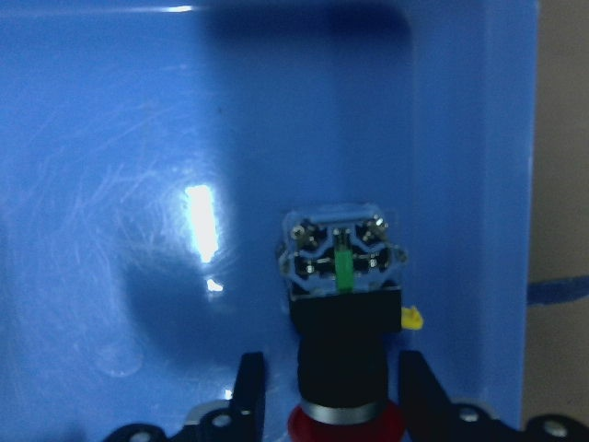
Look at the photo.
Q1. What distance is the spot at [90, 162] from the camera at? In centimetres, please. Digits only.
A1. 13.7

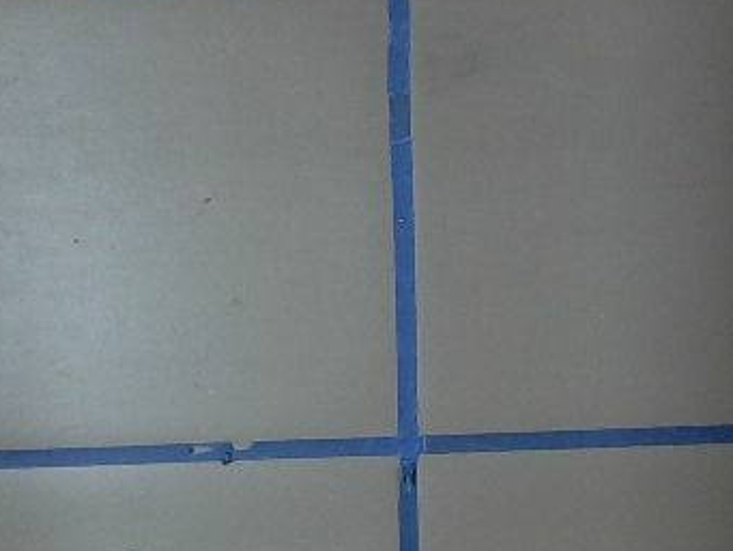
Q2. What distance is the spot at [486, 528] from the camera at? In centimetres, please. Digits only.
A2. 52.7

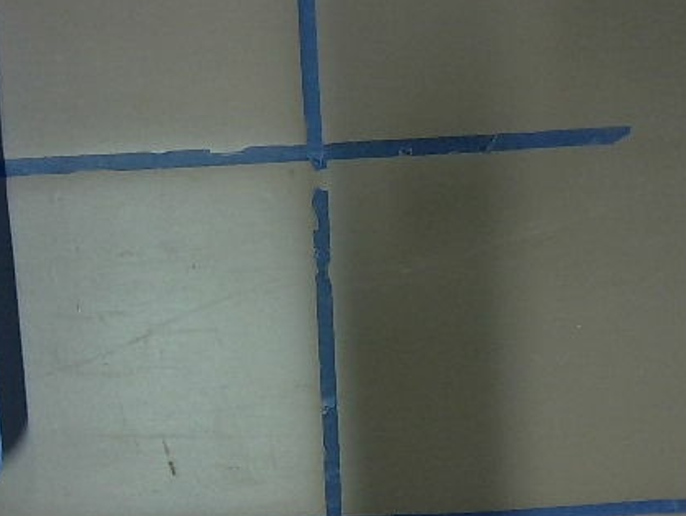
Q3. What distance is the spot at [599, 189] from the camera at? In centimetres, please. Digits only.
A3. 46.6

